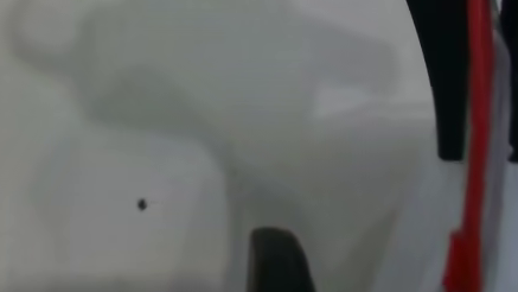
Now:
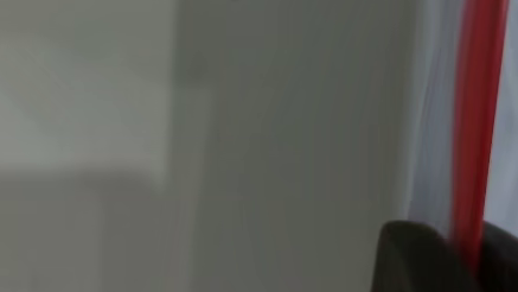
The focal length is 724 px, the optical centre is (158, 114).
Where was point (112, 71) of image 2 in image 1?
out of view
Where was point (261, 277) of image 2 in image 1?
out of view
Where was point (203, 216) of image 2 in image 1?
out of view
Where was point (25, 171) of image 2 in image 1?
out of view
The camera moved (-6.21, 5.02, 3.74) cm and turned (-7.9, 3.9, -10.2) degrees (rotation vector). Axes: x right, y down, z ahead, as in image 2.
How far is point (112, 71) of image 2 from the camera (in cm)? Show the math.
Match in image 1: out of view, so can't triangulate
Estimated depth: about 24.6 cm
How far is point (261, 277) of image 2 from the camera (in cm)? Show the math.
Match in image 1: out of view, so can't triangulate
Estimated depth: about 25.2 cm
